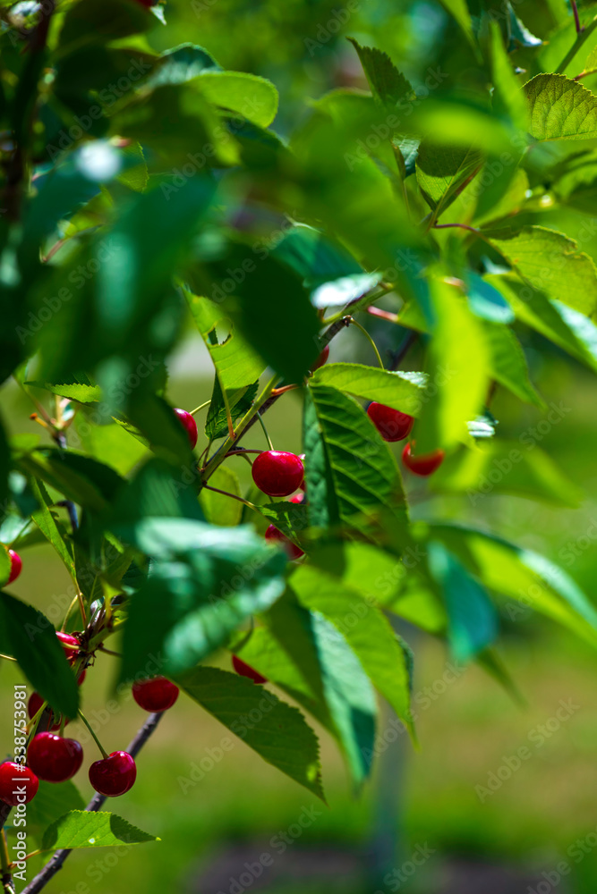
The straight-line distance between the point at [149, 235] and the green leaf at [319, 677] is 130 mm.
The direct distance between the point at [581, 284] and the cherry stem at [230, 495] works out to 156 mm.
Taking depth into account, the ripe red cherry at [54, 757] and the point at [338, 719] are 200 mm apart.
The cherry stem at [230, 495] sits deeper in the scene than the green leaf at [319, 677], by 97 mm.
